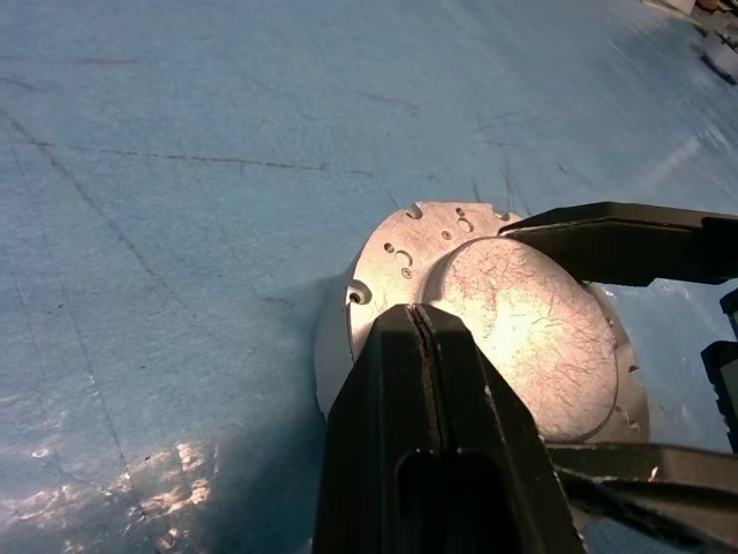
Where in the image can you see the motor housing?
[332, 367]

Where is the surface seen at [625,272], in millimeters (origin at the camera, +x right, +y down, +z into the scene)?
(75, -2, 132)

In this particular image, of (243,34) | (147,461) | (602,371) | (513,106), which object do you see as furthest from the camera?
(513,106)

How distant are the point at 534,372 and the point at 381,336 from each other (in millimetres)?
49

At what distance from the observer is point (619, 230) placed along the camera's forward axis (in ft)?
0.404

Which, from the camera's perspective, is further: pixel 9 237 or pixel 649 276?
pixel 649 276

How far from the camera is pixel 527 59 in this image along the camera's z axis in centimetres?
35.3

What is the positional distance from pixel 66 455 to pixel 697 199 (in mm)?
443

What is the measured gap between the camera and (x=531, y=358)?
113 mm

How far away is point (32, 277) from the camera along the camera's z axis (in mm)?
108

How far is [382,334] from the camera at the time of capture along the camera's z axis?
0.278ft

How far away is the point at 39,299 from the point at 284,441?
0.068 metres

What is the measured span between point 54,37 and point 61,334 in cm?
11.0

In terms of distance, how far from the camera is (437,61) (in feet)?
0.902

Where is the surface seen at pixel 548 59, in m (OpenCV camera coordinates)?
(0.150, -0.186, 0.378)

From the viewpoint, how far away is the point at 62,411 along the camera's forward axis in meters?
0.097

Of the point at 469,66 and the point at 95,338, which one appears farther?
the point at 469,66

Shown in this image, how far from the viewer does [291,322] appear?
5.31 inches
